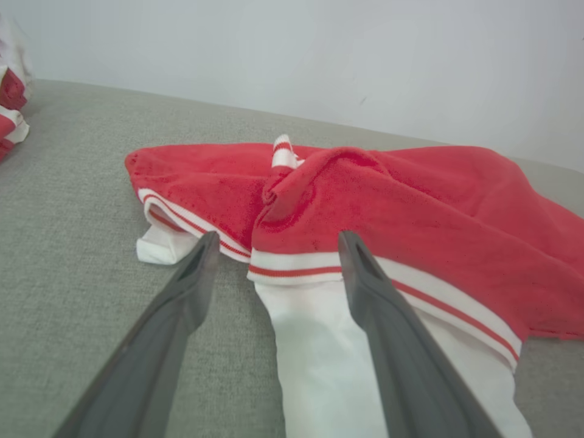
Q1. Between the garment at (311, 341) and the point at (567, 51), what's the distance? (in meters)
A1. ~0.771 m

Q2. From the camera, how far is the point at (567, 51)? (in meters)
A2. ~0.574 m

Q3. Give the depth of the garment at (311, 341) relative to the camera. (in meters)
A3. ~0.141 m

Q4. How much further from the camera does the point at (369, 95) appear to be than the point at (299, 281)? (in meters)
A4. ~0.426 m

